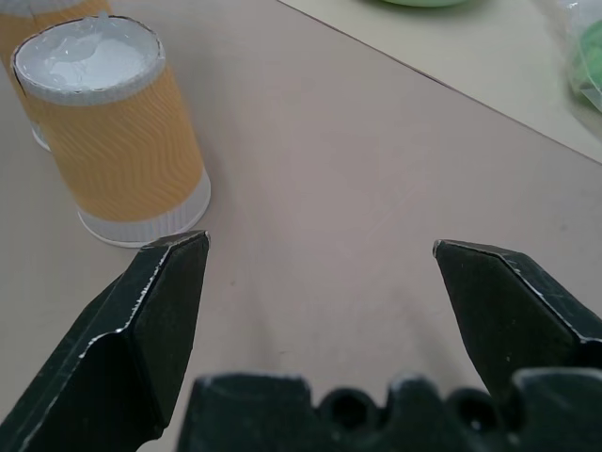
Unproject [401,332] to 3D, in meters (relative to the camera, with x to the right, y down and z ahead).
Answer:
(0.053, 0.055, 0.187)

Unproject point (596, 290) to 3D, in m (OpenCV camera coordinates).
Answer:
(0.168, 0.037, 0.205)

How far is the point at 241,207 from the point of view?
227 millimetres

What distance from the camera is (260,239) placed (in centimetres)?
21.5

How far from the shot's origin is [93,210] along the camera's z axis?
7.05 inches

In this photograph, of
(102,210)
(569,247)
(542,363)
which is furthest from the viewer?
(569,247)

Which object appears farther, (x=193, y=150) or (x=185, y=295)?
(x=193, y=150)

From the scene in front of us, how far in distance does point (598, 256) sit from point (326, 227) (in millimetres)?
164

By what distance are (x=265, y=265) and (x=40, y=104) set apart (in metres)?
0.124

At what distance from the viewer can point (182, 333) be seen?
0.259 feet

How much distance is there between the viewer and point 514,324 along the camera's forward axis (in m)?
0.070

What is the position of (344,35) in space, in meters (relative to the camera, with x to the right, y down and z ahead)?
(0.047, -0.181, 0.354)

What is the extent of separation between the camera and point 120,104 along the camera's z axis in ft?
0.460

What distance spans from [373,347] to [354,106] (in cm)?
19.1

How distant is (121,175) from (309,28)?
27.1 centimetres

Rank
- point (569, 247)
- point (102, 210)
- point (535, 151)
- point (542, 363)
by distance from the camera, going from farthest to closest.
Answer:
point (535, 151), point (569, 247), point (102, 210), point (542, 363)

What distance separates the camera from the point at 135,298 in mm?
62

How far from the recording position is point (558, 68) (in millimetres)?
343

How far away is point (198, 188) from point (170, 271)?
0.133 m

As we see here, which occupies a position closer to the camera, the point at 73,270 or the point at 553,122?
the point at 73,270

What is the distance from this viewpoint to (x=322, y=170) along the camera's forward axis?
25.0cm

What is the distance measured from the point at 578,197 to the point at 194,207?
0.833 feet
